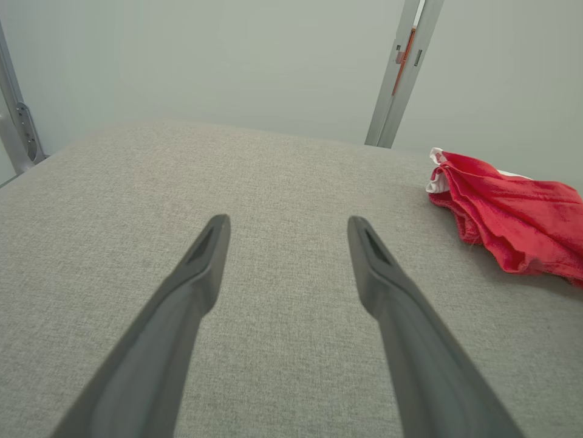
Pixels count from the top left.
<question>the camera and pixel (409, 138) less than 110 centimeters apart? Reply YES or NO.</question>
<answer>YES</answer>
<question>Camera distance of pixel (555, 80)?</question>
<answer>68.7 centimeters</answer>
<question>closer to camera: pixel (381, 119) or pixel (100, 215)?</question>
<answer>pixel (100, 215)</answer>
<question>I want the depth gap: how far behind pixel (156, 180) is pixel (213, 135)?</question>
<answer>12.2 centimeters</answer>
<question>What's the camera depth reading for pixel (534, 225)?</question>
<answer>26.8 centimeters</answer>
